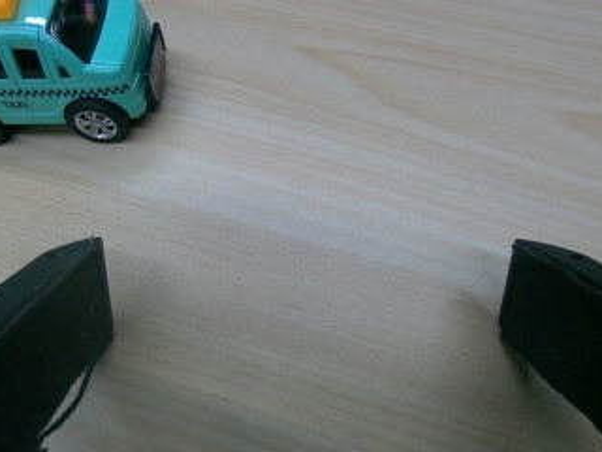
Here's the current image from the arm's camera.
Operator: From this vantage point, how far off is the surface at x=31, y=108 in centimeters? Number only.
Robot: 10.9
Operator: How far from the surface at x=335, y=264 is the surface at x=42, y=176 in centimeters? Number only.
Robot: 8.8
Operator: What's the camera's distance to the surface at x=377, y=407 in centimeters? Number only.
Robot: 9.3
